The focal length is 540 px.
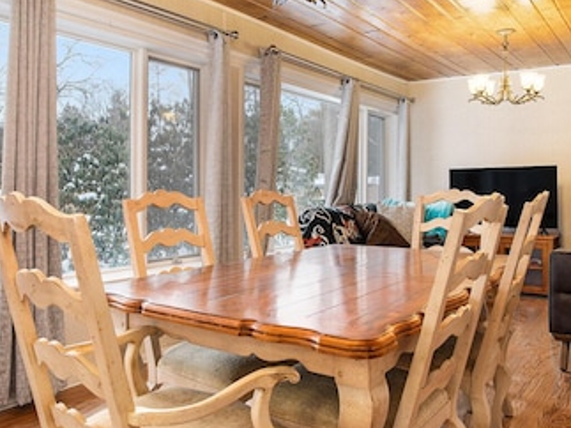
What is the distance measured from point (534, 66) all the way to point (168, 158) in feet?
14.0

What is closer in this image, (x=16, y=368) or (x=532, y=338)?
(x=16, y=368)

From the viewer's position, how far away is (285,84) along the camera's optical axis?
4.62 metres

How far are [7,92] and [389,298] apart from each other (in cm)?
198

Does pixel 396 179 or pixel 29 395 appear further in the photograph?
pixel 396 179

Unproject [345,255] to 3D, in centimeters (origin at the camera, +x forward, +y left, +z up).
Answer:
(264, -29, -20)

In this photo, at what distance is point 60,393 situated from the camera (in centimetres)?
289

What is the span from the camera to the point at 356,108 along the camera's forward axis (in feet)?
17.0

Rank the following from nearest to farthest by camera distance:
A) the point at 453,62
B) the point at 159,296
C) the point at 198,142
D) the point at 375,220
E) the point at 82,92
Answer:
the point at 159,296, the point at 82,92, the point at 198,142, the point at 375,220, the point at 453,62

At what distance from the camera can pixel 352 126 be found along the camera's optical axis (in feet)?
16.7

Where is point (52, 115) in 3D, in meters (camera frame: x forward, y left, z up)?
(2.63, 1.15, 0.49)

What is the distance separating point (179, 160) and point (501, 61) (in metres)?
3.68

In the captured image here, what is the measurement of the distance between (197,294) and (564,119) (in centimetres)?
543

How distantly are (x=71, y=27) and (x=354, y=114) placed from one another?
2850 mm

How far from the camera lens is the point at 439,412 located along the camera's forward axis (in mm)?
1665

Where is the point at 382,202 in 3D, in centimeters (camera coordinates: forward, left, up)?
(580, -103, 13)

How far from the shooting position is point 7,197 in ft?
3.74

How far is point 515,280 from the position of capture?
6.64 ft

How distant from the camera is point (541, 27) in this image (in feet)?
14.4

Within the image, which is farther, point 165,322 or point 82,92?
point 82,92

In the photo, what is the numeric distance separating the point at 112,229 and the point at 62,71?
0.96 metres

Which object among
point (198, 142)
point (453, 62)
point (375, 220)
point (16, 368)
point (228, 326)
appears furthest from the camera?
point (453, 62)

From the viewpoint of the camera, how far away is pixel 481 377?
1.97 meters
